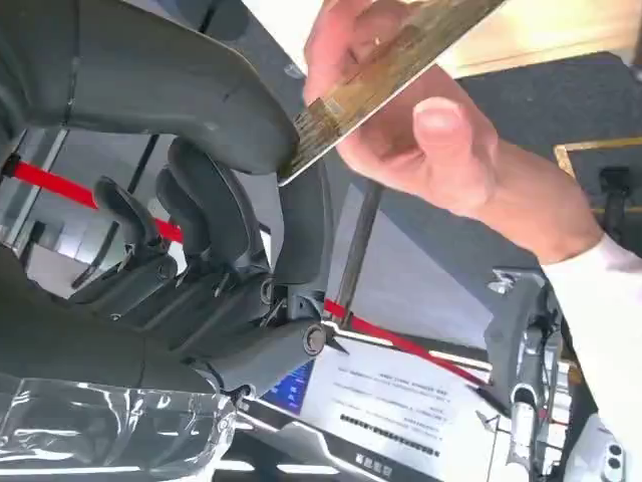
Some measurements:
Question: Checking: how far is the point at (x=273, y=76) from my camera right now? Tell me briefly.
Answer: Depth: 1.89 m.

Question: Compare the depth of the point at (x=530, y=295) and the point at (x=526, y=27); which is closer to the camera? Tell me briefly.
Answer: The point at (x=526, y=27), I think.

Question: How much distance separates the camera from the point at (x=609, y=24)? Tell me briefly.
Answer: Depth: 0.43 m.

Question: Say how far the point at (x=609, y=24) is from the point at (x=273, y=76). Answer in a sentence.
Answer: I get 1.62 m.

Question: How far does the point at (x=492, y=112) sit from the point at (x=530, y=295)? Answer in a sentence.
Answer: My estimate is 2.22 m.

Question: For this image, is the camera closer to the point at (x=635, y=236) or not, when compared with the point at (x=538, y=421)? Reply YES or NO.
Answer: NO

